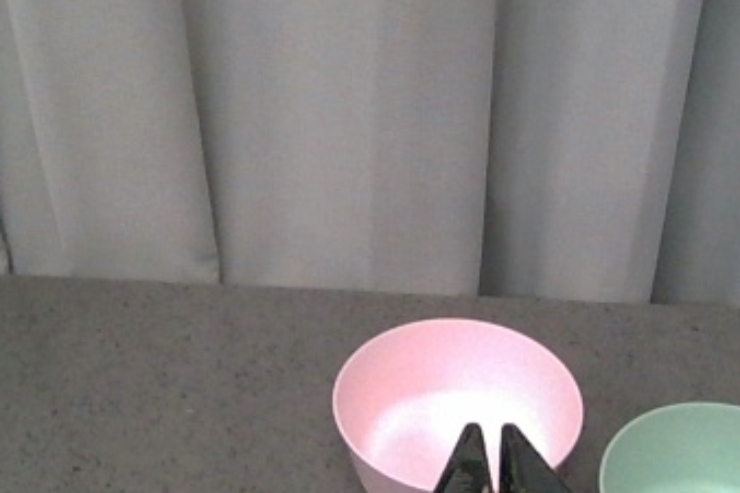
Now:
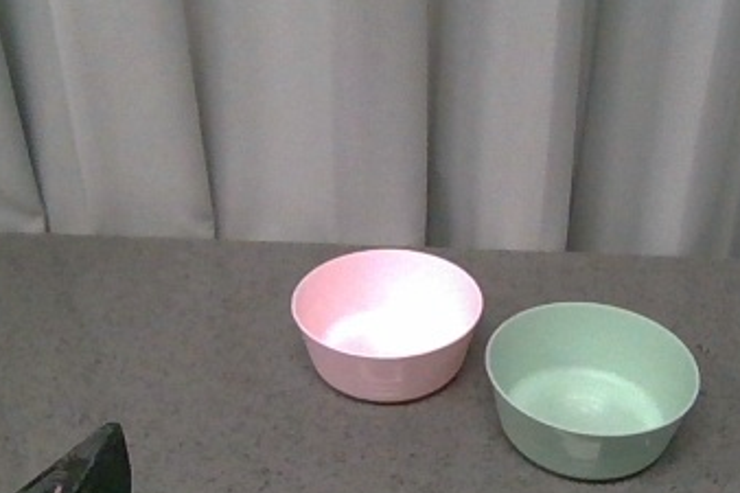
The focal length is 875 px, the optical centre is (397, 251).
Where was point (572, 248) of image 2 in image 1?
[659, 297]
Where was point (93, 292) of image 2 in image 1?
[68, 362]
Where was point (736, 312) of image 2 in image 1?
out of view
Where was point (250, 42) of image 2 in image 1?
[268, 45]
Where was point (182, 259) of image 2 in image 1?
[180, 313]
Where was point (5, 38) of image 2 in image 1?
out of view
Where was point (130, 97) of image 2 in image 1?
[112, 114]
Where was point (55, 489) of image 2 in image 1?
on the gripper
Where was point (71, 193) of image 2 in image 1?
[39, 227]
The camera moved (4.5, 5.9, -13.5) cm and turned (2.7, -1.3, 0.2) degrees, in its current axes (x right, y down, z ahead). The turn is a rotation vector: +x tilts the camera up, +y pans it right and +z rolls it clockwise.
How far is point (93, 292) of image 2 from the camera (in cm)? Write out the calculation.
Match in image 1: (68, 362)
Lens distortion: small
With the camera's turn undone = (68, 362) rotated by (-2.7, 1.3, -0.2) degrees = (89, 404)
Parallax in y = 404 - 292 = 112 px
Pixels from centre = 404 - 251 = 153 px
Depth = (focal length · move down - pixels from centre · move ahead) / parallax = (875 · 5.9 - 153 · (-13.5)) / 112 = (5162.5 - (-2065.5)) / 112 = 7228 / 112 = 64.5 cm
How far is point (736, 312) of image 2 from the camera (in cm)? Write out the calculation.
Match in image 1: out of view, so can't triangulate
Depth ≈ 62.2 cm
